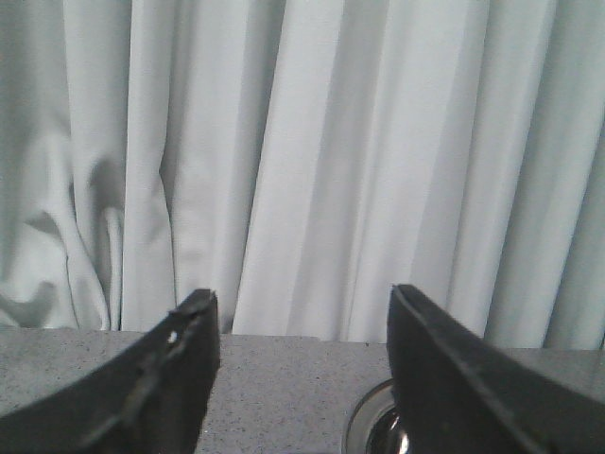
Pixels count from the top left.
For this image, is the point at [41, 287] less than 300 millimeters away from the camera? No
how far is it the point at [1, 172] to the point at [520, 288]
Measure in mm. My estimate is 767 millimeters.
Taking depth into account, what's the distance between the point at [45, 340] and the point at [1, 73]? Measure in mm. Roughly 332 millimeters in a straight line.
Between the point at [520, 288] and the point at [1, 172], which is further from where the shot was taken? That would be the point at [520, 288].
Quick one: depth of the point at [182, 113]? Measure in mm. It's 625 millimeters away.
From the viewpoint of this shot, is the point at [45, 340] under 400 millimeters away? No
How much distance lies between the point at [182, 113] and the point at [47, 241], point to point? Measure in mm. Straight line: 246 millimeters.
